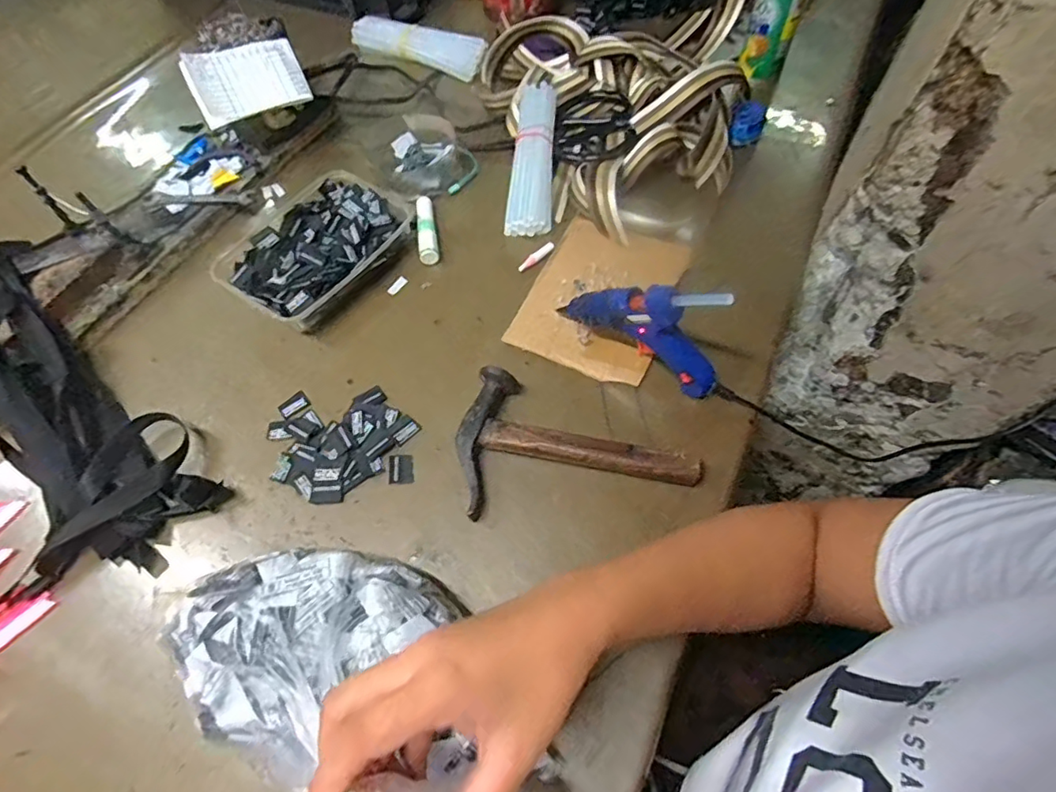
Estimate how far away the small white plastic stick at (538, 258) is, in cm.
52.8
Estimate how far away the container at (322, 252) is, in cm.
52.8
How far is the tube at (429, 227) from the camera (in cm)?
54.9
